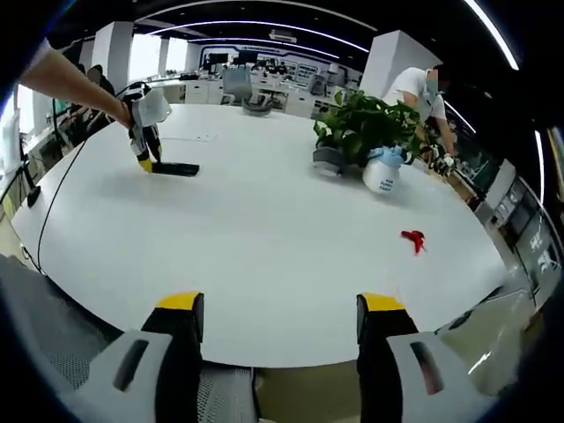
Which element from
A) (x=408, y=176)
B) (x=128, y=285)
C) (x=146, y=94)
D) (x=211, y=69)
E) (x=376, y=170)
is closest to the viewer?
(x=128, y=285)

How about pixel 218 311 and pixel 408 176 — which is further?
pixel 408 176

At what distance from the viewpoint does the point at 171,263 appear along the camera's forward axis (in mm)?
240

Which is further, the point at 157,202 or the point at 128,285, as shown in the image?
the point at 157,202

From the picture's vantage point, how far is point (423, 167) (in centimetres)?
101.1

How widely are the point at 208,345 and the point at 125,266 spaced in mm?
178

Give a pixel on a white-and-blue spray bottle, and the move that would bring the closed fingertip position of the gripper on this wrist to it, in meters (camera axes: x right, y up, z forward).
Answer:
[383, 172], offset (0.280, 0.169, 0.335)

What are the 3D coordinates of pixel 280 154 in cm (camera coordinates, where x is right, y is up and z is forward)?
(-0.1, 18.3, 56.9)

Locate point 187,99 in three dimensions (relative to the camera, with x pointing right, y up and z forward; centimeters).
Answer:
(-135.5, 164.4, 208.3)

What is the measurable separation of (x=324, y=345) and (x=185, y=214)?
0.32 metres

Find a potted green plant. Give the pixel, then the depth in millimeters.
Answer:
[363, 128], 451 millimeters

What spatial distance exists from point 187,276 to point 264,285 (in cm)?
11.4

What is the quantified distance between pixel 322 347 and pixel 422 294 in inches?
9.99

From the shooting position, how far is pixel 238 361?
0.16 meters

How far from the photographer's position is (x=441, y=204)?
635mm

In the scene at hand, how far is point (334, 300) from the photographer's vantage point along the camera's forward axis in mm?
252

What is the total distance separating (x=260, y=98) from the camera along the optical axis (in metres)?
2.18

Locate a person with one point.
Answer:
(423, 89)

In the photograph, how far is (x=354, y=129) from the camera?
493mm

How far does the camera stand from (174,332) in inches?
2.45

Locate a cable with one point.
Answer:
[55, 196]
